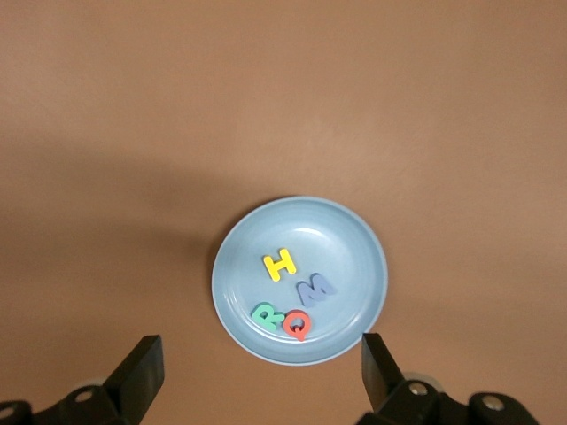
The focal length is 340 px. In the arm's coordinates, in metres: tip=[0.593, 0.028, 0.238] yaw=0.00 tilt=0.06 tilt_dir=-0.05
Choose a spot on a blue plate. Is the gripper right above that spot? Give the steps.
Blue plate: pixel (333, 281)
Where the gripper would land: (262, 243)
Gap right in the picture ≈ 0.083 m
Gap up in the picture ≈ -0.048 m
Picture right, in the arm's axes = (cos(yaw), sin(yaw)) = (cos(0.00), sin(0.00)) = (1.000, 0.000)
Picture up, in the arm's axes = (-sin(yaw), cos(yaw)) = (0.000, 1.000)
Move = gap right × picture right + gap up × picture up = 0.083 × (1.000, 0.000) + (-0.048) × (0.000, 1.000) = (0.083, -0.048) m
Goal = tip + move = (0.593, 0.028) + (0.083, -0.048) = (0.676, -0.020) m
Length of the move = √(0.083² + (-0.048)²) = 0.096 m
Lined up (within 0.02 m)? 0.096 ≥ 0.02, so no
